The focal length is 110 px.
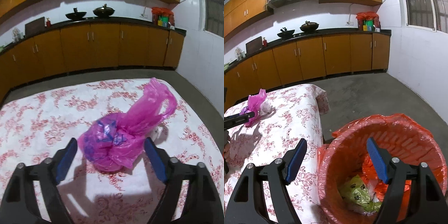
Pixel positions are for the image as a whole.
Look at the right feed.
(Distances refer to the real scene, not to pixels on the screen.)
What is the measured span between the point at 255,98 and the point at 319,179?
0.901 feet

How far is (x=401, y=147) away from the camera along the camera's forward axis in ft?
0.822

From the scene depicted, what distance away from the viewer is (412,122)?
8.48 inches

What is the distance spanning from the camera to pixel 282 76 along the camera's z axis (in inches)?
56.89

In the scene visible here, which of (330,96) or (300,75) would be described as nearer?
(330,96)

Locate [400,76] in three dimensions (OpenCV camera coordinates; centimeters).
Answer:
(106.4, -59.8, 146.1)

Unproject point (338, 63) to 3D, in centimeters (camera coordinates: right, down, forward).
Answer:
(4.0, -75.4, 153.3)

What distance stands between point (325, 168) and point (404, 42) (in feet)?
5.879

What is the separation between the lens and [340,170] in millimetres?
205

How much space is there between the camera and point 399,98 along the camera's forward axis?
113.9 centimetres

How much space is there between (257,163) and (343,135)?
0.205m

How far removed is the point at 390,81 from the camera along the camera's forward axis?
1.490 meters

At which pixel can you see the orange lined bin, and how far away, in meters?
[415,134], 0.207 meters

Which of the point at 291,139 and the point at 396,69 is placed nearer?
the point at 291,139

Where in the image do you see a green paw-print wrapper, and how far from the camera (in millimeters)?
(358,191), 231 millimeters

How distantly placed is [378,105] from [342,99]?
0.413m

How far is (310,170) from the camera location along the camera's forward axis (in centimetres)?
16.4

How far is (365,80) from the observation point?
153.9cm

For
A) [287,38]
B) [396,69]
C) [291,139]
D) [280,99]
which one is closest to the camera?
[291,139]
